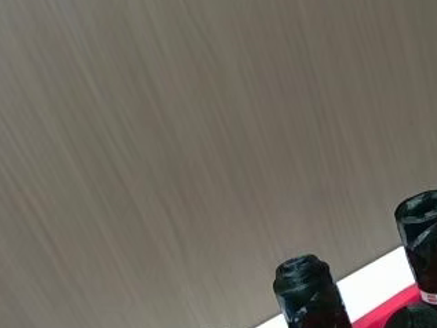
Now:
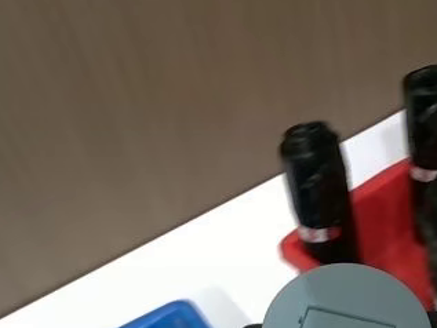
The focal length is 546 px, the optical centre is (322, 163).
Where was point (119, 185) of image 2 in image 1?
[166, 307]
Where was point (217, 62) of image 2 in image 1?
[252, 189]
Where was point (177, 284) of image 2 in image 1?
out of view
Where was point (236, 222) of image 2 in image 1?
out of view
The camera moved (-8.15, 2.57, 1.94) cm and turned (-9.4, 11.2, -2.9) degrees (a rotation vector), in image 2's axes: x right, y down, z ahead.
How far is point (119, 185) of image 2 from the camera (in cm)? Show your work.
In image 1: (166, 307)
Lens distortion: small
Corrected for the turn = (166, 307) rotated by (9.4, -11.2, 2.9) degrees = (43, 211)
Disparity in x = 43 - 119 = -76 px
Pixels from centre = 43 - 322 = -279 px
Depth = (focal length · move right - pixels from centre · move ahead) / disparity = (546 · (-8.15) - (-279) · 1.94) / (-76) = (-4449.9 - (-541.26)) / (-76) = -3908.64 / (-76) = 51.4 cm
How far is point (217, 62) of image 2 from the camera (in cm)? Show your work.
In image 1: (252, 189)
Lens distortion: small
Corrected for the turn = (252, 189) rotated by (9.4, -11.2, 2.9) degrees = (139, 91)
Disparity in x = 139 - 217 = -78 px
Pixels from centre = 139 - 322 = -183 px
Depth = (focal length · move right - pixels from centre · move ahead) / disparity = (546 · (-8.15) - (-183) · 1.94) / (-78) = (-4449.9 - (-355.02)) / (-78) = -4094.88 / (-78) = 52.5 cm
